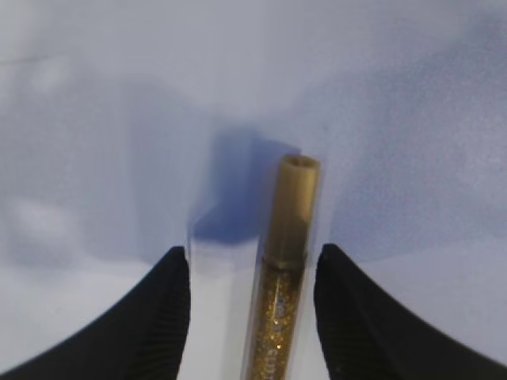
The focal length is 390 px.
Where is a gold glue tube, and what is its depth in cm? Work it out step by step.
Position in the image: (283, 256)
Edges: (262, 265), (302, 272)
Size in pixels = sqrt((302 - 262)^2 + (272 - 265)^2) = 41 px
Actual size ≈ 1.3 cm
Distance = focal length * actual size / size in pixels = 390 * 1.3 / 41 = 12.4 cm
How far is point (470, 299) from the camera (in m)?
0.142
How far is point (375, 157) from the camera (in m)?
0.120
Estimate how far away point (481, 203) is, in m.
0.127
